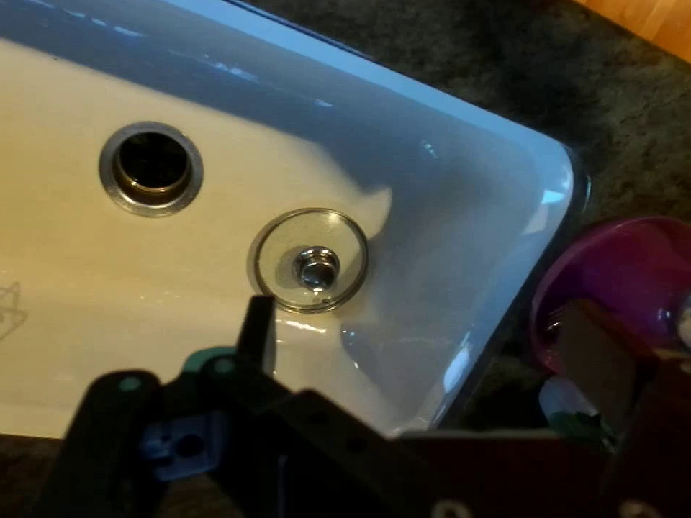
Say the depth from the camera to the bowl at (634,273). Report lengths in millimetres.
approx. 484 mm
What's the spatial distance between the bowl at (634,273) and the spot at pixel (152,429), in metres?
approx. 0.482 m
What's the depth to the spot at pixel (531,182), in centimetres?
approx. 52.2 cm
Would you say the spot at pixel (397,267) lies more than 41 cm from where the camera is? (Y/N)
Y
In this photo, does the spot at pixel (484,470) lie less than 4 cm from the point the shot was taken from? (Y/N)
N
